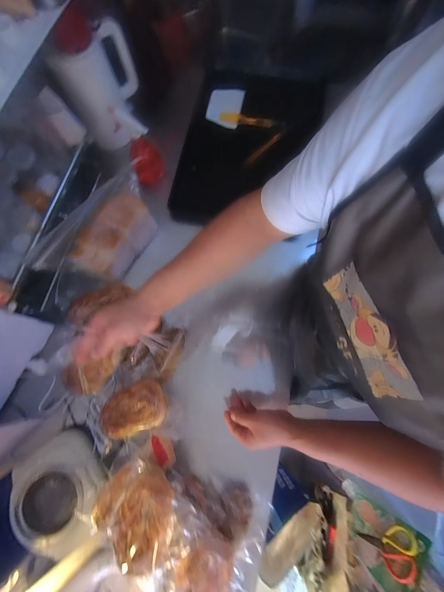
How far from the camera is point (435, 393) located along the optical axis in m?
0.241

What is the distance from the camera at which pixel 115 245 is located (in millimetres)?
612

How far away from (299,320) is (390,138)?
36.3cm

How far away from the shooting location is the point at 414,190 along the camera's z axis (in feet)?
0.694

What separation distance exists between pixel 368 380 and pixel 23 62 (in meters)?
0.737

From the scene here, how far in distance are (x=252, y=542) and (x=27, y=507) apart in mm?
473

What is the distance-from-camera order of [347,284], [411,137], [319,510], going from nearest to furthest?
[411,137] < [347,284] < [319,510]

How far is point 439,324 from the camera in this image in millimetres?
215

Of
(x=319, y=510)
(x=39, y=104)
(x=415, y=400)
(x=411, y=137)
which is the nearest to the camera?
(x=411, y=137)

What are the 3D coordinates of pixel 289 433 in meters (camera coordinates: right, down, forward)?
(0.116, 0.236, 0.432)

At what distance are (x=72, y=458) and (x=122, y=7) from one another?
120.4cm

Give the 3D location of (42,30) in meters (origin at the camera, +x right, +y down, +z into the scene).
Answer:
(-0.320, -0.473, 0.449)

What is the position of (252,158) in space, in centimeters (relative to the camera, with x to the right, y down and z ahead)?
(9.4, -43.0, 78.6)

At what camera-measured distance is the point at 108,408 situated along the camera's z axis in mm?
579

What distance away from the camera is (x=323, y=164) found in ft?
0.912

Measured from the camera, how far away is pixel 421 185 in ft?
0.679

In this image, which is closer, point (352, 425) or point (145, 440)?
point (352, 425)

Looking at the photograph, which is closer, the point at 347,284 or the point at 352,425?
the point at 347,284

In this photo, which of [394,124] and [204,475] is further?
[204,475]

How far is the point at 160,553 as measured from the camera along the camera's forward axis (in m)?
0.466

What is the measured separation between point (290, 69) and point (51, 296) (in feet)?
3.400

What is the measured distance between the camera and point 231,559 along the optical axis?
1.572ft

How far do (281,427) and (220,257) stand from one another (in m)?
0.313
